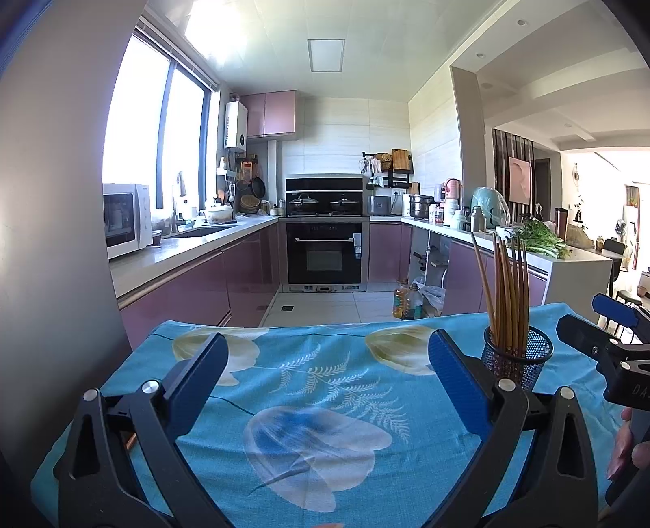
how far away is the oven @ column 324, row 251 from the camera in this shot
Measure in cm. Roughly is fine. Approximately 249 cm.
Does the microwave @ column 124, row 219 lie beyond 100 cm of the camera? no
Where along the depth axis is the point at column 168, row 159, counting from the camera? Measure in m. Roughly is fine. The depth is 1.51 m.
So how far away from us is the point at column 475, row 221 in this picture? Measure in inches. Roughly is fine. Maybe 52 in.
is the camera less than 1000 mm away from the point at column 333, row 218 no
